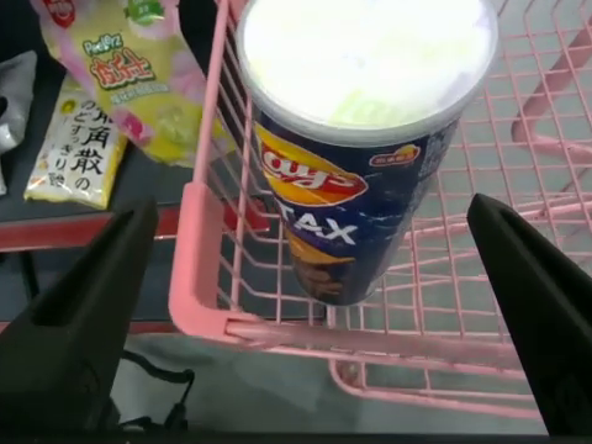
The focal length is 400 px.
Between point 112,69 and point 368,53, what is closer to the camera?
point 368,53

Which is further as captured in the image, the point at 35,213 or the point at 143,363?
the point at 143,363

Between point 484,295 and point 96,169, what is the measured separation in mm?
745

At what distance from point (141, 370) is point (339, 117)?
0.990m

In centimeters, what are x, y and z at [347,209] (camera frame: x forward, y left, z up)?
(13.9, -1.7, 0.4)

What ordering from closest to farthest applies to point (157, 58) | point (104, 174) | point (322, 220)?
point (322, 220), point (157, 58), point (104, 174)

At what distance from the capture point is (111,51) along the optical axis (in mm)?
376

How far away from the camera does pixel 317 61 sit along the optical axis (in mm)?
100

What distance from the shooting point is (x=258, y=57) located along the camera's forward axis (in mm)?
104

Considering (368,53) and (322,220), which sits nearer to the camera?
(368,53)

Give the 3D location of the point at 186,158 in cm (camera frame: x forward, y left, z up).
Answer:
(47.6, 13.1, 7.5)

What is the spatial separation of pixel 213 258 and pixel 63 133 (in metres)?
0.443

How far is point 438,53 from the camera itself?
95 millimetres

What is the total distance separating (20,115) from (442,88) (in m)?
0.678

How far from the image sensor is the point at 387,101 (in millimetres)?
95

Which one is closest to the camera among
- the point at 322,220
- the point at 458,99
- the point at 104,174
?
the point at 458,99

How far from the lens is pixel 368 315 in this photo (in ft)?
2.645

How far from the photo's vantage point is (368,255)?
0.184m

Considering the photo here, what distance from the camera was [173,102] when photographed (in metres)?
0.410

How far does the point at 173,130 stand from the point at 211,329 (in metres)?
0.322

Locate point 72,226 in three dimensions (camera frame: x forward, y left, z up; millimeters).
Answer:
(513, 293, -6)

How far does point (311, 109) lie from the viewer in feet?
0.319

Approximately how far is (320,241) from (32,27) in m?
0.665
